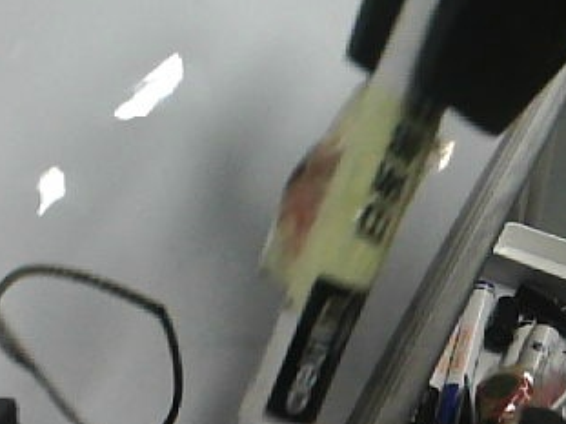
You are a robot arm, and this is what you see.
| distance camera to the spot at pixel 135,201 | 25.3 cm |
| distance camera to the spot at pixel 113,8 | 27.1 cm |
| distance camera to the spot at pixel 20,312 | 22.4 cm |
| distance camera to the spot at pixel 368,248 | 13.4 cm |
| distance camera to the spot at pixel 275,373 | 14.2 cm |
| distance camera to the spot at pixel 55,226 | 23.7 cm |
